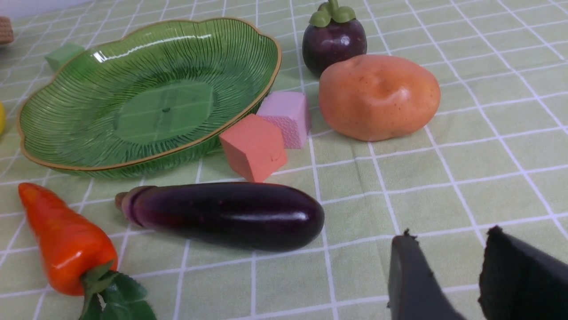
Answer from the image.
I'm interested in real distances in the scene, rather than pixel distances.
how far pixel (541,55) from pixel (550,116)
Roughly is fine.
9 centimeters.
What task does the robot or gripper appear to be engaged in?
It appears to be preparing to pick up or arrange objects on a tabletop.
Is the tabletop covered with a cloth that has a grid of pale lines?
Yes, it is.
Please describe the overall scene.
Several imitation or real fruits and vegetables, along with small colored blocks, are spread over a pale green cloth with a checked pattern. A green oval dish with a brownish rim rests among them. Dark gripper fingers are visible at the lower right edge of the view.
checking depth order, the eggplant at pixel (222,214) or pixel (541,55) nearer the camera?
The eggplant at pixel (222,214).
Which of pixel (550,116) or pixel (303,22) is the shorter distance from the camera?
Pixel (550,116).
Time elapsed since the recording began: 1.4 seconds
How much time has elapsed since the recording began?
The elapsed time is 1.4 seconds.
